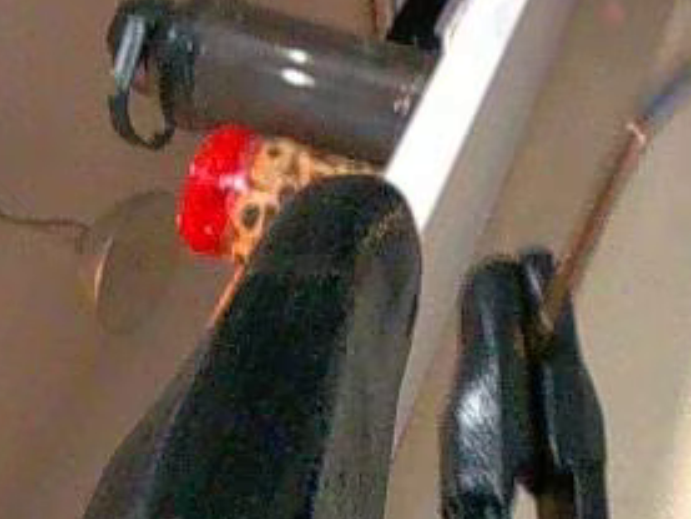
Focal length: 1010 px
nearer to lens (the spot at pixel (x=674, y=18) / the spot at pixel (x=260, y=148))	spot at pixel (x=260, y=148)
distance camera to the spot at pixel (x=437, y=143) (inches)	25
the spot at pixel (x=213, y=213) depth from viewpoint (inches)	26
